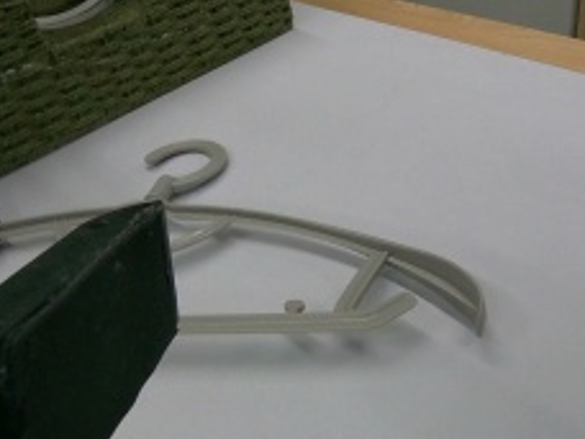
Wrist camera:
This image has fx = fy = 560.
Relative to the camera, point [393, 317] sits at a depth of 276mm.
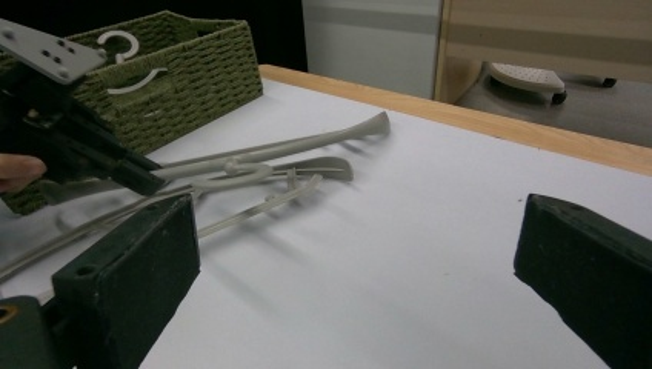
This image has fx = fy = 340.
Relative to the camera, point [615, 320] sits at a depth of 65mm.
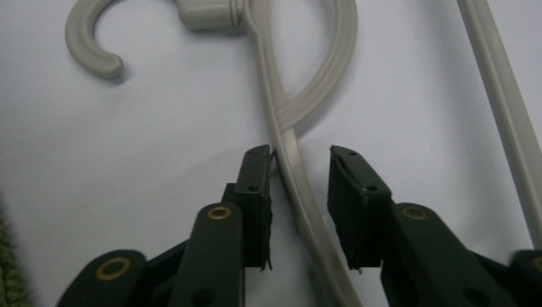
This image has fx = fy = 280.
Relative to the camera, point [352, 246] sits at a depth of 76mm.
